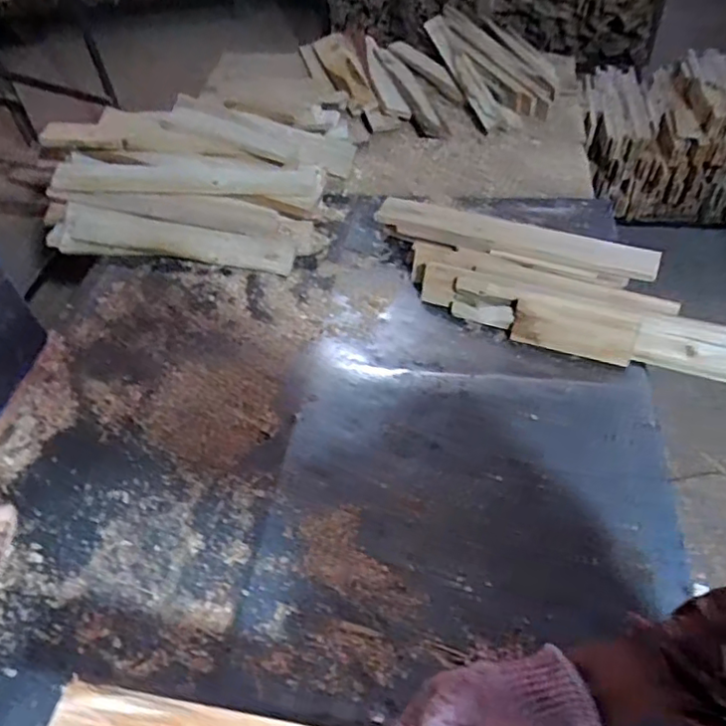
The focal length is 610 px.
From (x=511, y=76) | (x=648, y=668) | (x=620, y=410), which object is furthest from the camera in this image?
(x=511, y=76)

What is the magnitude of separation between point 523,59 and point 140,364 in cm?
109.8

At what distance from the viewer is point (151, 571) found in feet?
2.51

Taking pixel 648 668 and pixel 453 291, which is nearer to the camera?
pixel 648 668

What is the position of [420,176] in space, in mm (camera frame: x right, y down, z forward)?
(121, -396, 1302)

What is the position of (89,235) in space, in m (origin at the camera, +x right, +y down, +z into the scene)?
(-0.524, -0.245, 1.174)

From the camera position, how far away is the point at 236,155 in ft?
3.92

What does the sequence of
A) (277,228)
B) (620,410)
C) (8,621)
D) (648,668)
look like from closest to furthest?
(648,668)
(8,621)
(620,410)
(277,228)

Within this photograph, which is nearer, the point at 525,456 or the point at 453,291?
the point at 525,456

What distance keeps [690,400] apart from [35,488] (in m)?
1.49

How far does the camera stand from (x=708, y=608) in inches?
16.28

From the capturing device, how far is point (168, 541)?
792 mm

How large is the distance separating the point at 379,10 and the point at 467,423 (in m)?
2.18

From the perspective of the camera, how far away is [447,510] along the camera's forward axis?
31.11 inches

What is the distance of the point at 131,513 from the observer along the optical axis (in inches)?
32.31

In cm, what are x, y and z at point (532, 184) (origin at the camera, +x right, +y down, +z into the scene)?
(33.5, -35.2, 121.1)

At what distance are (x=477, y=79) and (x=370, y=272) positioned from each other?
633mm

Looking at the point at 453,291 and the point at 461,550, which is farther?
the point at 453,291

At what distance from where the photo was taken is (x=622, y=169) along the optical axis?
170.1 centimetres

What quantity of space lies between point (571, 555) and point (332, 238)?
0.72 meters

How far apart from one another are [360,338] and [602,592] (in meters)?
0.51

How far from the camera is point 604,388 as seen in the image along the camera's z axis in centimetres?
89.2

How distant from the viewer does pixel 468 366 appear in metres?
0.95
